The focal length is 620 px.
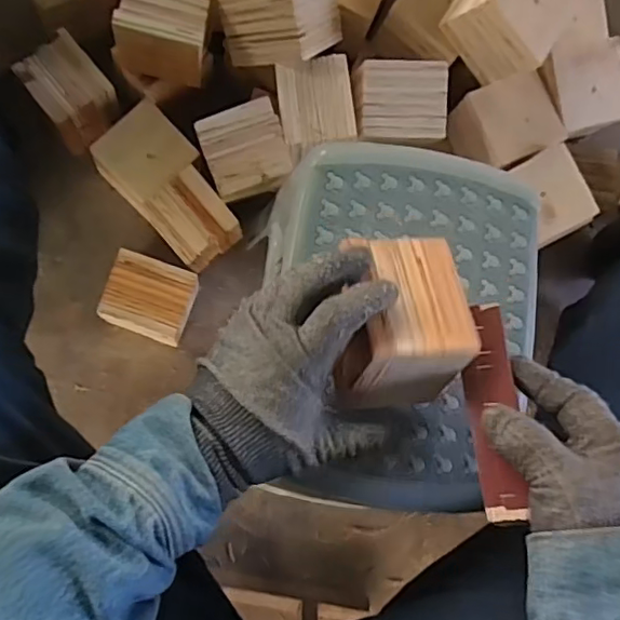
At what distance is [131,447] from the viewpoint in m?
0.355

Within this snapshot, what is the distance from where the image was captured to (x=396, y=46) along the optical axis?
77.5cm

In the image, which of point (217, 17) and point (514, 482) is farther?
point (217, 17)

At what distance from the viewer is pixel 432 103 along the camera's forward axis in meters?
0.712

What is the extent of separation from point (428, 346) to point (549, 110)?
478 mm

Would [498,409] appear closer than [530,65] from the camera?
Yes

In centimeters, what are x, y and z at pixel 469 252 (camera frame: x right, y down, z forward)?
(13.7, -4.9, 54.8)

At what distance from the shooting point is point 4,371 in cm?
40.2

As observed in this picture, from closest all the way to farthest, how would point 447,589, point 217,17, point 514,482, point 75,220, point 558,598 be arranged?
point 558,598 < point 514,482 < point 447,589 < point 217,17 < point 75,220

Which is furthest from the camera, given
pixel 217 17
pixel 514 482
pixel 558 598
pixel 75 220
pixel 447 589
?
pixel 75 220

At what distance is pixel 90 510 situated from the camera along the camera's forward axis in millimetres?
306

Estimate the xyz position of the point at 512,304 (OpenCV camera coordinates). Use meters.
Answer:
(0.175, -0.004, 0.546)

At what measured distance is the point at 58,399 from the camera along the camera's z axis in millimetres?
781

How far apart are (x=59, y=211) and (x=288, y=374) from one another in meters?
0.602

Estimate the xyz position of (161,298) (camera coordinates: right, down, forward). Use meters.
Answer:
(-0.176, -0.012, 0.718)

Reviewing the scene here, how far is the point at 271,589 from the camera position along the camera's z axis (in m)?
0.761

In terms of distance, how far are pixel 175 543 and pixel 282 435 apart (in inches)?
3.44

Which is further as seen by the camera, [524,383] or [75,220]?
[75,220]

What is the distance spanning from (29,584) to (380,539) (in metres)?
0.578

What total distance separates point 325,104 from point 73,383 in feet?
1.540

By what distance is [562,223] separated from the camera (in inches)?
28.78

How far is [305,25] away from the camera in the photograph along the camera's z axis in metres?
0.674

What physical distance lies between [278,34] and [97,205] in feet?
1.119
